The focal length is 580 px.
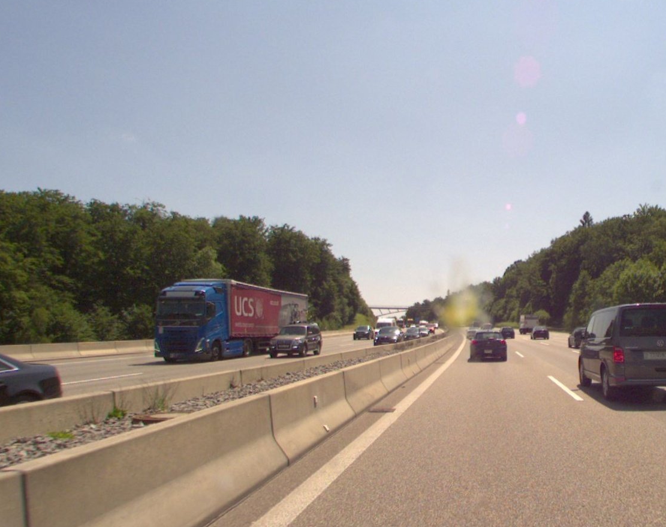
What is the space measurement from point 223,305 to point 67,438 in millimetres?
25038

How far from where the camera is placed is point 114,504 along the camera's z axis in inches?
161

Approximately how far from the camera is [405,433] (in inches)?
330

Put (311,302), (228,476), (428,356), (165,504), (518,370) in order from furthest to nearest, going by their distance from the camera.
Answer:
(311,302)
(428,356)
(518,370)
(228,476)
(165,504)

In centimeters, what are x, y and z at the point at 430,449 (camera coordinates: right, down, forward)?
(125, 232, 715)

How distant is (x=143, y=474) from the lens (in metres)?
4.43

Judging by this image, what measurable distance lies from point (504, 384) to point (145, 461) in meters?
12.1

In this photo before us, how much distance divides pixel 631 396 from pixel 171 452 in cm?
799

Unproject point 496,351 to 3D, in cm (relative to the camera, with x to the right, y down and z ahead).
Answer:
(694, 362, 2356)

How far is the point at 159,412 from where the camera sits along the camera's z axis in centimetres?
801

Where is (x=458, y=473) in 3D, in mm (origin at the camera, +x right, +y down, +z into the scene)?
(1318, 2165, 5825)

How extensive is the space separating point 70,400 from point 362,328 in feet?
220

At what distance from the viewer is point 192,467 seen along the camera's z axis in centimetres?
509

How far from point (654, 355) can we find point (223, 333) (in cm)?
2492

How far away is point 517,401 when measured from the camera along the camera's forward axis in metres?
11.3

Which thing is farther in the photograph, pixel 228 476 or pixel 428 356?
pixel 428 356

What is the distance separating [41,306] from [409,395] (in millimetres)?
85991

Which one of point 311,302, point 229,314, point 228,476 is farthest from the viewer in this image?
point 311,302

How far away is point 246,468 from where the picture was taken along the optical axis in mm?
5838

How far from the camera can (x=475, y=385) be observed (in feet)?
48.9

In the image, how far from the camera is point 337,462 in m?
6.80

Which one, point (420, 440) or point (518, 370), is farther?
point (518, 370)

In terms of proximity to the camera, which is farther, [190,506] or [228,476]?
[228,476]
